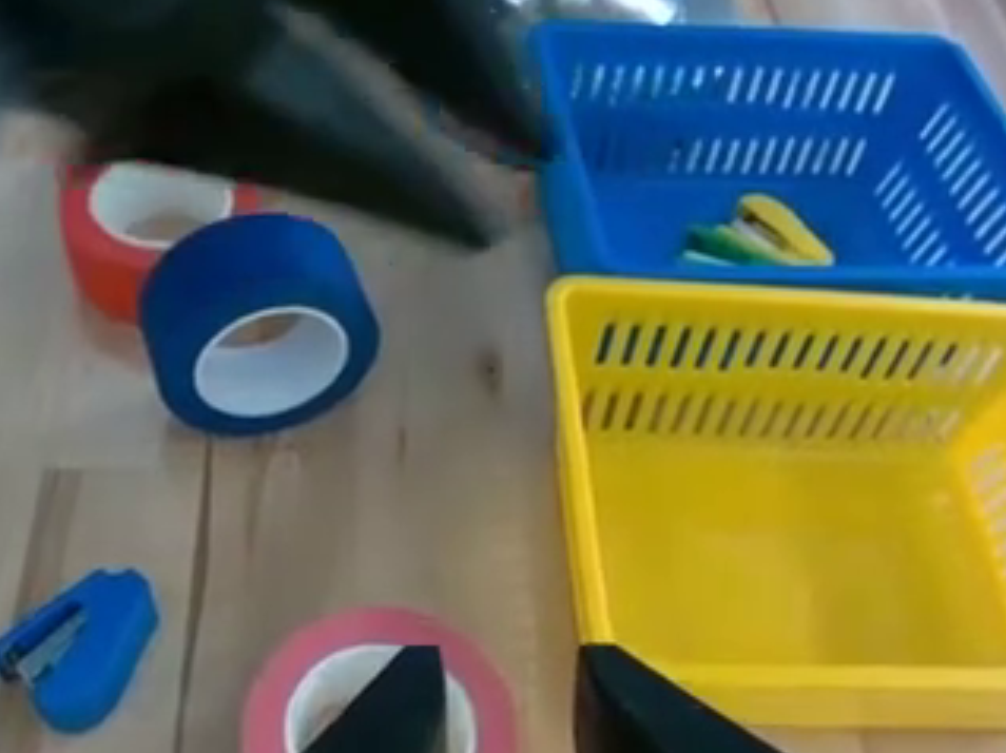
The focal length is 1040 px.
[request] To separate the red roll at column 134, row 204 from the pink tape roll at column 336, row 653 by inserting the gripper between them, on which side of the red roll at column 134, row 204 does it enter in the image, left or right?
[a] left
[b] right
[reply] b
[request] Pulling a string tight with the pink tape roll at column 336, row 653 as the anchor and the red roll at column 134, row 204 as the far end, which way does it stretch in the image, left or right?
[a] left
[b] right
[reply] a
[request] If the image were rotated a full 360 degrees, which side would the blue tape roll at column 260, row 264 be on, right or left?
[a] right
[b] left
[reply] b
